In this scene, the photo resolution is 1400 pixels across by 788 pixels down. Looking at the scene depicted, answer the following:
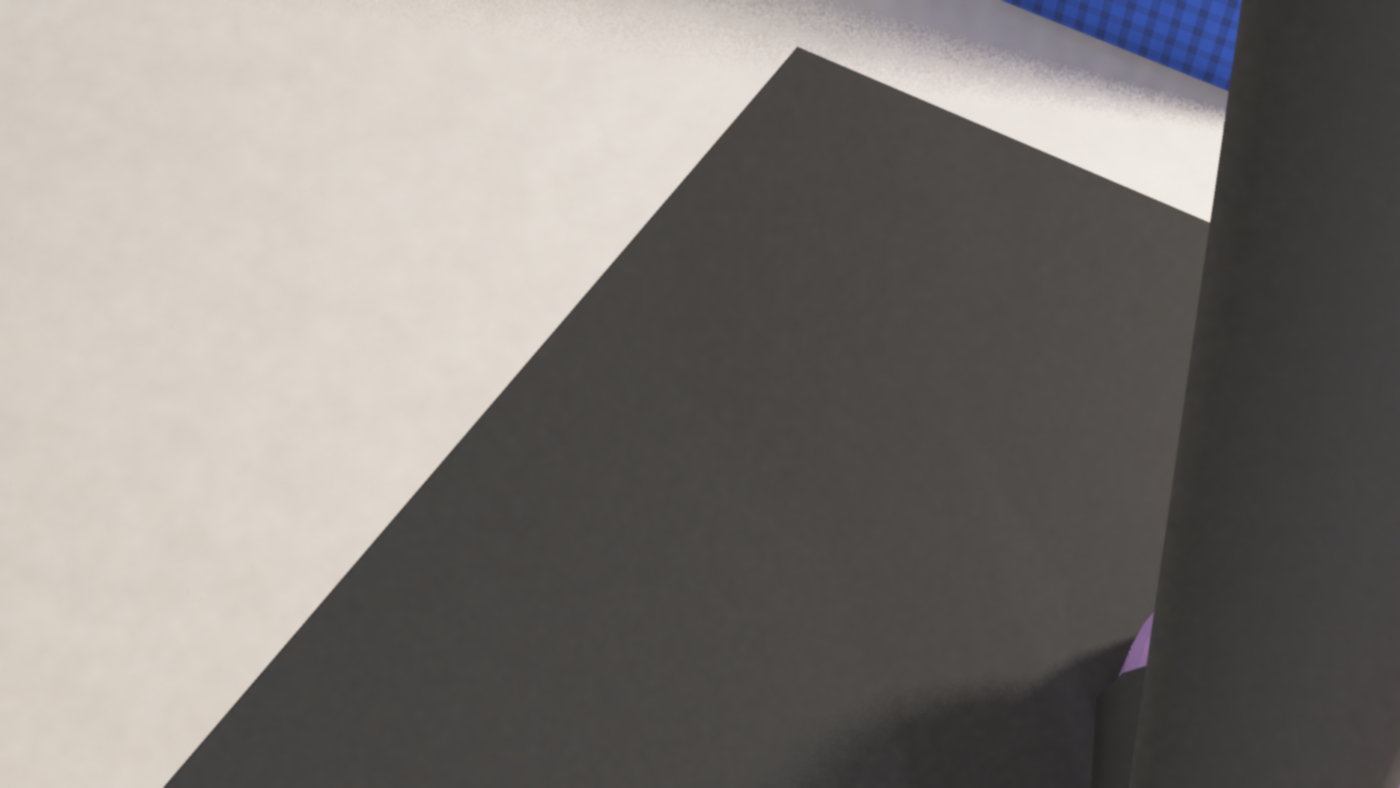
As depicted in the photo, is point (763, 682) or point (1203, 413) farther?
point (763, 682)

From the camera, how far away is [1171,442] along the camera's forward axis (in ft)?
2.352

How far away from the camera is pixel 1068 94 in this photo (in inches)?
69.52

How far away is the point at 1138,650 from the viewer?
0.624 meters

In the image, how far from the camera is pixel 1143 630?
2.067 feet

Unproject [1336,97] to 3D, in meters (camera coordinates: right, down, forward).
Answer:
(0.074, -0.034, 0.202)

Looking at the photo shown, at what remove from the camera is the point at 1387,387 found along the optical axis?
0.232 meters

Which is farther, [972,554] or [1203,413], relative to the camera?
[972,554]

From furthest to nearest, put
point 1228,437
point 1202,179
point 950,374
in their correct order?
point 1202,179
point 950,374
point 1228,437

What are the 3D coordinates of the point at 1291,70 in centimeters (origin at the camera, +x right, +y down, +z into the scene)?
(7.0, -3.8, 20.7)

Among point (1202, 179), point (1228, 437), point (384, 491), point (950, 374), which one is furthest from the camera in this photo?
point (1202, 179)

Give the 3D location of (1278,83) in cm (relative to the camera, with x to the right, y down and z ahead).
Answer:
(7.0, -3.7, 21.0)

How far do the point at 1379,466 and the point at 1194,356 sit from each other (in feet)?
0.114

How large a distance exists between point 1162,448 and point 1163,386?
0.032 meters

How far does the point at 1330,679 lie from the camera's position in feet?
0.972

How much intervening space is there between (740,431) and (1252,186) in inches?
19.65

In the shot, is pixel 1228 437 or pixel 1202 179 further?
pixel 1202 179

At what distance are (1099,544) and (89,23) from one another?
1.460 metres

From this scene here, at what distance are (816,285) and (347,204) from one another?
1002 mm

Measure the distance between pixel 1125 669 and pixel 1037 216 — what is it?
24.5 centimetres

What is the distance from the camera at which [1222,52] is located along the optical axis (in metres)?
1.733

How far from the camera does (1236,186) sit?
0.233 m

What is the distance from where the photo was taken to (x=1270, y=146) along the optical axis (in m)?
0.218
